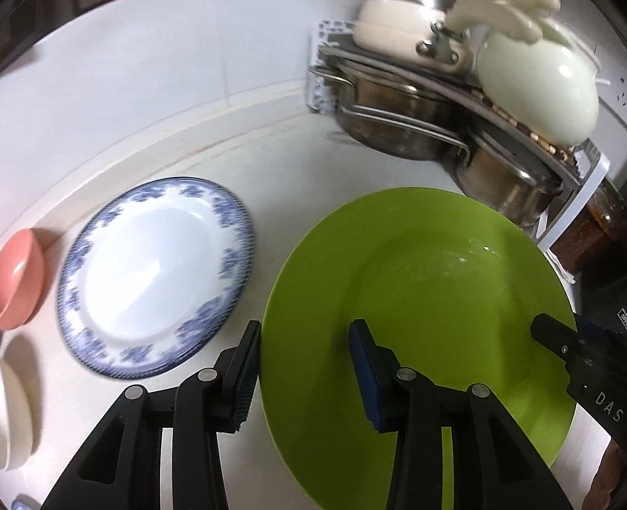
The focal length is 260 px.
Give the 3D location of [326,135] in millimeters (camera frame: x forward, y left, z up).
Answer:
(313, -18, 158)

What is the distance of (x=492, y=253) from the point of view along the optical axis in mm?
148

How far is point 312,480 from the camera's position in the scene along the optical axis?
69 mm

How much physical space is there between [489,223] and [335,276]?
4.87 inches

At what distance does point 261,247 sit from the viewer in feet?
0.658

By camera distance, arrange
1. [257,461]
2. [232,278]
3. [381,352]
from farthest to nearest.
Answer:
[232,278]
[257,461]
[381,352]

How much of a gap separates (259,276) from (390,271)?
0.094m

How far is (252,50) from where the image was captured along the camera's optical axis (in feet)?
0.764

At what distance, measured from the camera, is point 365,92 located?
24.6 cm

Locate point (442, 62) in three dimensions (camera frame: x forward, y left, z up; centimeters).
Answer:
(18.7, -13.7, 20.3)

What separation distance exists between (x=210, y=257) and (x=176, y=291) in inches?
1.49

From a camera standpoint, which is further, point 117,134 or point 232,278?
point 117,134

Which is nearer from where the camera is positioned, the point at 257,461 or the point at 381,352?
the point at 381,352

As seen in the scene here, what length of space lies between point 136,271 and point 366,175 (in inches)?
9.67

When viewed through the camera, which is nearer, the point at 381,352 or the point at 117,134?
the point at 381,352

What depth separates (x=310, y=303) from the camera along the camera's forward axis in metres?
0.114

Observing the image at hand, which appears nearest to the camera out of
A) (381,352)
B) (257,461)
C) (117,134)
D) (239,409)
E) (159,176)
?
(239,409)

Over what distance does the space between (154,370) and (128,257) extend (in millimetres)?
114

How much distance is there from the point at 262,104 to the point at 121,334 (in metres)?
0.309

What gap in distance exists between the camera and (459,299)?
0.144 meters

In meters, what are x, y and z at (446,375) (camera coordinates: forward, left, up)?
(0.119, -0.076, -0.067)

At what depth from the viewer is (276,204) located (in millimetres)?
230

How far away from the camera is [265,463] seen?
0.111 meters
